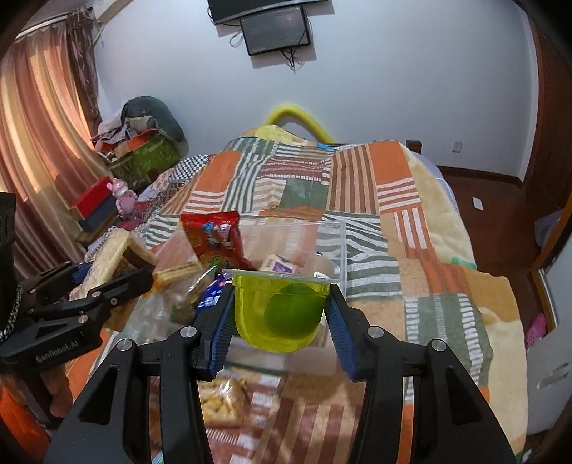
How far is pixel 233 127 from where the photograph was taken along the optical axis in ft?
4.847

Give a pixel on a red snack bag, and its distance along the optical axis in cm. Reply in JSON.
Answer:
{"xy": [215, 239], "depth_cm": 26.4}

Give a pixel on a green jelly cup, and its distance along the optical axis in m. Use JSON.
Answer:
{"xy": [281, 311], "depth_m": 0.108}

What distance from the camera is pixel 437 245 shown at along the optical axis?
341 millimetres

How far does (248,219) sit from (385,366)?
0.384 metres

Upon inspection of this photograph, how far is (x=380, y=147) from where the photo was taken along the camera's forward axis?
560mm

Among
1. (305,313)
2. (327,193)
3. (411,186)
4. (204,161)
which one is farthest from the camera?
(204,161)

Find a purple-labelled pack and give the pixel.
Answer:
(277, 266)

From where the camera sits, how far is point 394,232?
40.2 centimetres

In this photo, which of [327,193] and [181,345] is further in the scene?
[327,193]

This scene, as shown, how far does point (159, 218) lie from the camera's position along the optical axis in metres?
0.600

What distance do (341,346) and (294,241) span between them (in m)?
0.273

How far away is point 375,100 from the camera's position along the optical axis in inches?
44.66

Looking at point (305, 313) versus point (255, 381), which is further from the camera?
point (255, 381)

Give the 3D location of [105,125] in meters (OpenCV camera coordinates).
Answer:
(-1.454, -0.940, 1.235)

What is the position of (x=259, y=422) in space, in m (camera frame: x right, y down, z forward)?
(-0.019, 0.172, 0.150)

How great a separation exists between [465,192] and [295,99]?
4.514 ft

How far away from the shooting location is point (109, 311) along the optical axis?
0.105 meters

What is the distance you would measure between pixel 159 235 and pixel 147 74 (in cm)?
160.9

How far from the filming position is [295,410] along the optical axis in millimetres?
157

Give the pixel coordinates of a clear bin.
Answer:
[340,250]
